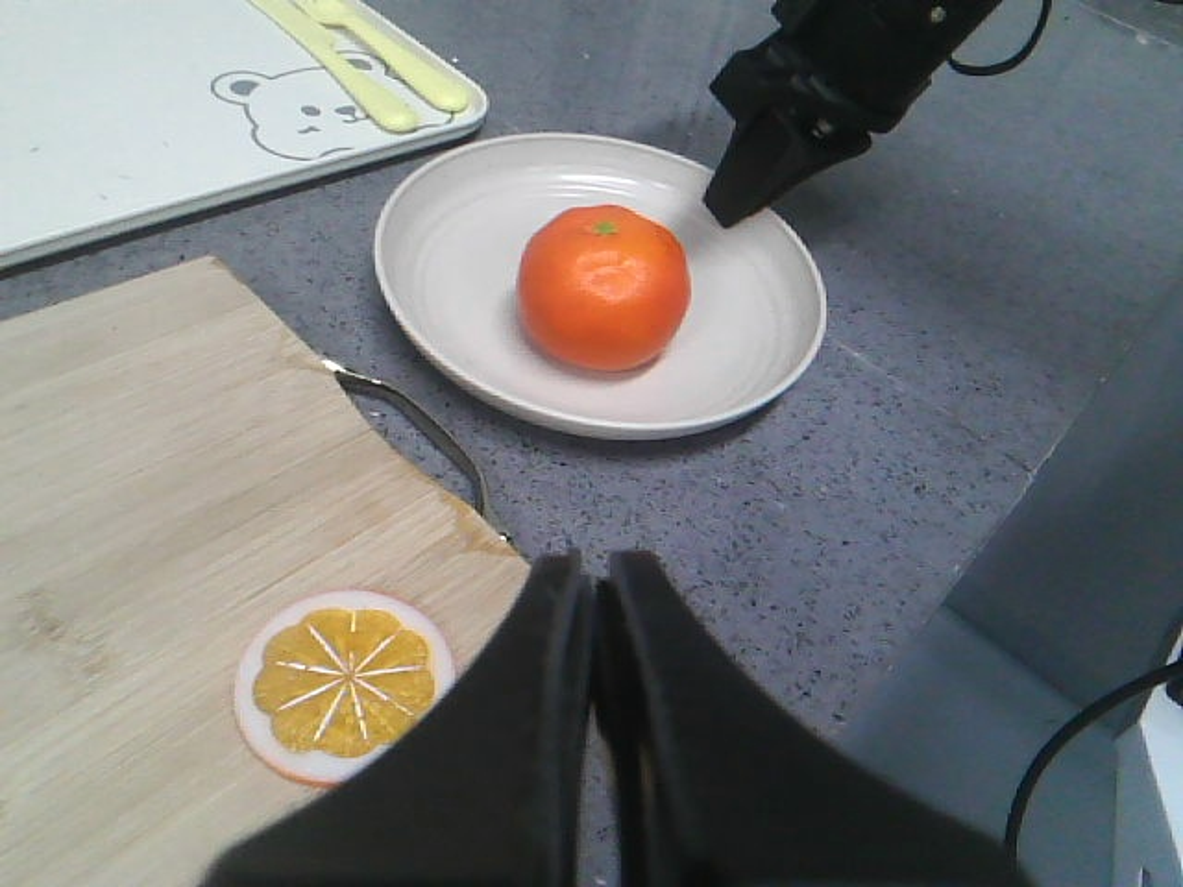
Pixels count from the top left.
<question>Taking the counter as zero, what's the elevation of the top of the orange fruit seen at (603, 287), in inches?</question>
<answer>approx. 2 in</answer>
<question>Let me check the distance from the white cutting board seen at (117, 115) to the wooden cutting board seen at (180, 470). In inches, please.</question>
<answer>approx. 10 in</answer>
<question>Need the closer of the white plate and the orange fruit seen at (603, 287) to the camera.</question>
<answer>the orange fruit</answer>
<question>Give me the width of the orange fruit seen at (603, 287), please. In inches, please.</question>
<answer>approx. 3 in</answer>
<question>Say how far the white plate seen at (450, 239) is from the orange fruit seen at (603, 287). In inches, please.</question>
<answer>approx. 4 in</answer>
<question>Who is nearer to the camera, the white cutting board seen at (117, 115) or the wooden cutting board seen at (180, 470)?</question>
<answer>the wooden cutting board</answer>
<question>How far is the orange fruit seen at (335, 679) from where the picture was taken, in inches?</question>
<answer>approx. 10 in</answer>
